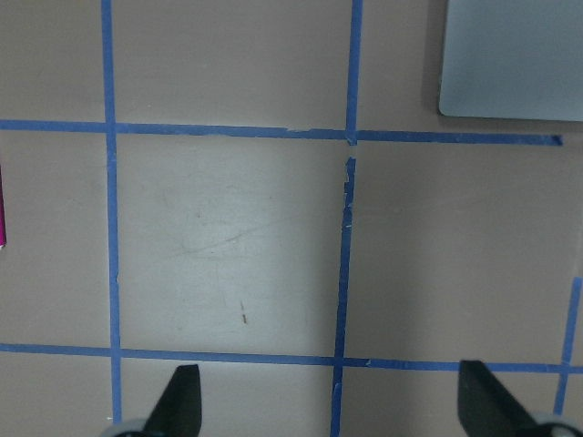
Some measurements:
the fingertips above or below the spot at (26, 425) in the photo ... above
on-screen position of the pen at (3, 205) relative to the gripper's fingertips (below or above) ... above
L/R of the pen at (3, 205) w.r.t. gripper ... left
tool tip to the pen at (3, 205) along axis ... 27.8 cm
